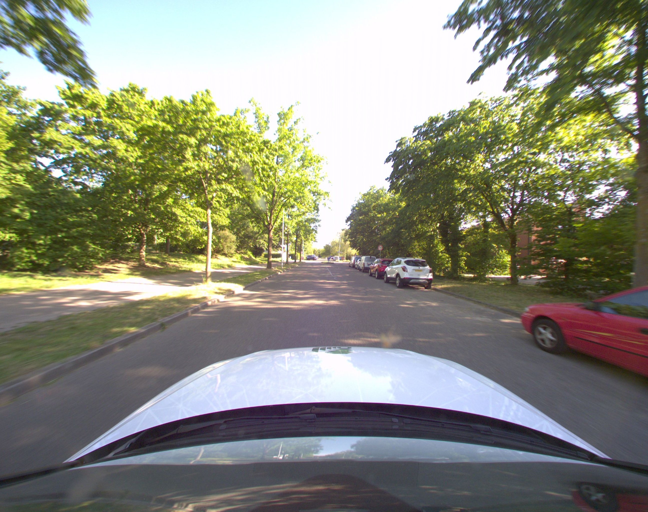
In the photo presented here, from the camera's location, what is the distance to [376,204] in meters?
33.1

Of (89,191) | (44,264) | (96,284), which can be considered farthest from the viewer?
(89,191)

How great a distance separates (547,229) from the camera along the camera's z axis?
33.6 ft

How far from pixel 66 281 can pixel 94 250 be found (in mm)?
2686

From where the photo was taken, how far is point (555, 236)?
9.40 m

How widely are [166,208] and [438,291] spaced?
16.5 meters

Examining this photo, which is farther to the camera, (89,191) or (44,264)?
(89,191)

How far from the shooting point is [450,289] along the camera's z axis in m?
11.8

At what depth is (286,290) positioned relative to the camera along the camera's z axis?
11.2 meters

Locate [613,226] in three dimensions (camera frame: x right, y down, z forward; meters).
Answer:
(8.30, -0.79, 7.06)

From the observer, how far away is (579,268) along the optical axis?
10194 mm

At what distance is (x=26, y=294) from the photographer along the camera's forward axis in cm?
744

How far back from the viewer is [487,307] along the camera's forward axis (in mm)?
8098

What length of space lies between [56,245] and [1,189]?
2.65 m

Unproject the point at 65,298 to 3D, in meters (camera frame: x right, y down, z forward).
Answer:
(-7.77, 1.29, 7.15)

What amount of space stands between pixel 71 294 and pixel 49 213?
6102 mm

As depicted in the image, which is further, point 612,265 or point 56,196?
point 56,196

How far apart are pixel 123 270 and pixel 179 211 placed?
477cm

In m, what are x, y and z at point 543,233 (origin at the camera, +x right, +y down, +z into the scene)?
(8.71, -0.84, 9.83)

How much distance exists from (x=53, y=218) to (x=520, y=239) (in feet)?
83.2

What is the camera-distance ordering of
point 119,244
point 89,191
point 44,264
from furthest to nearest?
point 119,244, point 89,191, point 44,264

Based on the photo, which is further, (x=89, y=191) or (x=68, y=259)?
(x=89, y=191)

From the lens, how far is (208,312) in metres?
6.68
